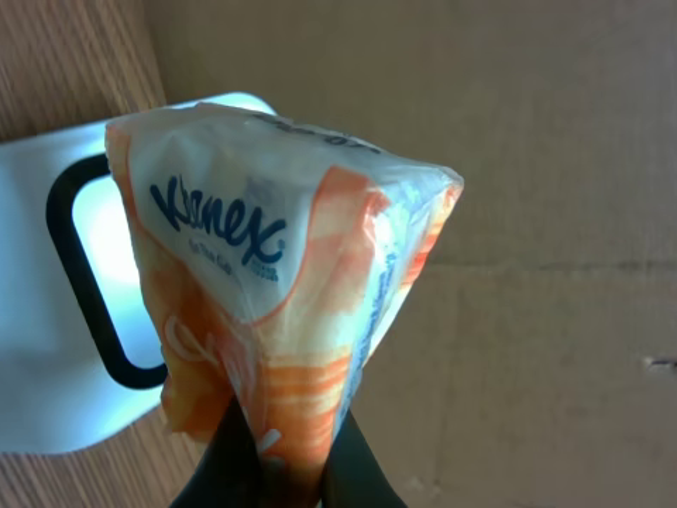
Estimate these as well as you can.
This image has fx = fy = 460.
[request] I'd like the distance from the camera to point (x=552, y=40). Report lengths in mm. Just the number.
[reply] 172
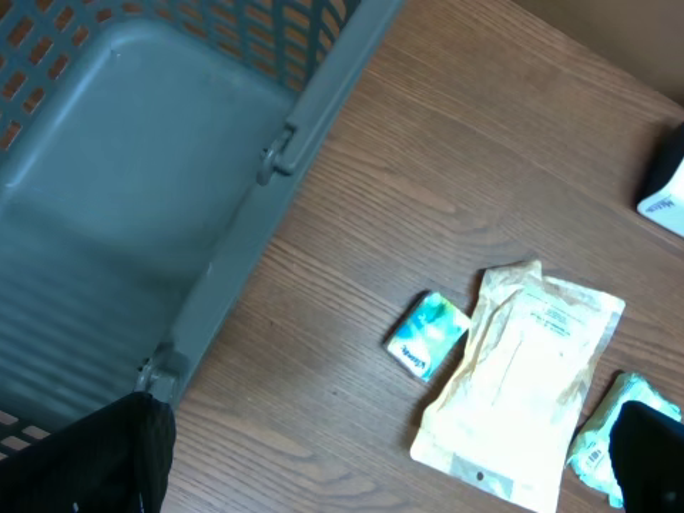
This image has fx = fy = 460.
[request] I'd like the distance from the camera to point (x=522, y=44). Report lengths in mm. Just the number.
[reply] 511
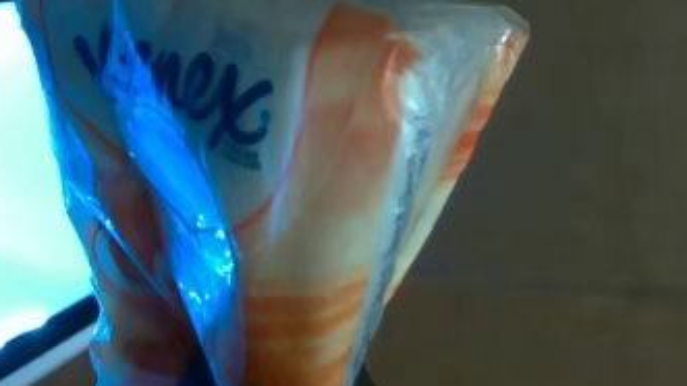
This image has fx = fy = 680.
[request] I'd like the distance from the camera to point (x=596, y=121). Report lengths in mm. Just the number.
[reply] 176
